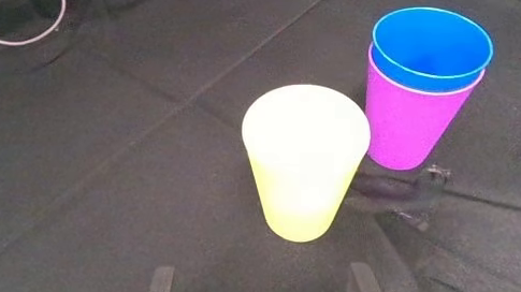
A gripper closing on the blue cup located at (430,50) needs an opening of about 0.063 m.
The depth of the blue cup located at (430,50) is 0.270 m.
